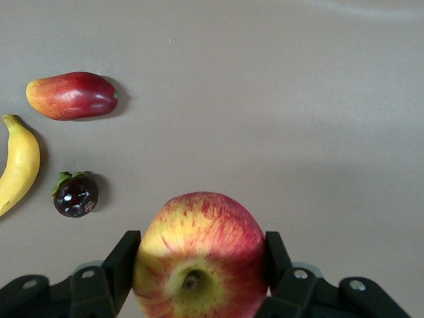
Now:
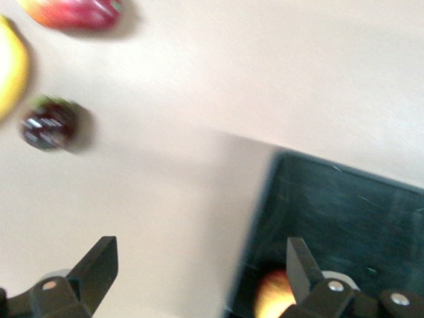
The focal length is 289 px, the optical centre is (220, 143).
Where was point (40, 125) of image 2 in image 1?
[70, 198]
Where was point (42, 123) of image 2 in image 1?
[71, 196]
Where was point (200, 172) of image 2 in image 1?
hidden
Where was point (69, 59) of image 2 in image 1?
[76, 139]
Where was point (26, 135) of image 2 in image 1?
[60, 208]
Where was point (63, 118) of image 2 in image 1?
[87, 188]
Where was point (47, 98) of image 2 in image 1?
[66, 174]
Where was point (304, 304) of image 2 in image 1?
on the gripper
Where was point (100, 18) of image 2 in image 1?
[103, 106]
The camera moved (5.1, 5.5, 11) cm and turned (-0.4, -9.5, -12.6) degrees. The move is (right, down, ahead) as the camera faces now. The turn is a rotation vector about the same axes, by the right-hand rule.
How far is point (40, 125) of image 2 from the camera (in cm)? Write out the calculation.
Same point in image 1: (70, 198)
Lens distortion: small
Without the rotation = (70, 198) rotated by (0.4, 9.5, 12.6) degrees = (119, 166)
Shift in x = 119 − 40 = 79 px
Pixels from centre = 119 − 220 = -101 px
Depth = (focal length × move right − pixels from centre × move ahead) / shift = (289 × 5.1 − (-101) × 11) / 79 = (1473.9 − (-1111)) / 79 = 2584.9 / 79 = 32.7 cm
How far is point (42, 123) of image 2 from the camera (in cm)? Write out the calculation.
Same point in image 1: (71, 196)
Lens distortion: small
Without the rotation = (71, 196) rotated by (0.4, 9.5, 12.6) degrees = (120, 164)
Shift in x = 120 − 42 = 78 px
Pixels from centre = 120 − 220 = -100 px
Depth = (focal length × move right − pixels from centre × move ahead) / shift = (289 × 5.1 − (-100) × 11) / 78 = (1473.9 − (-1100)) / 78 = 2573.9 / 78 = 33.0 cm
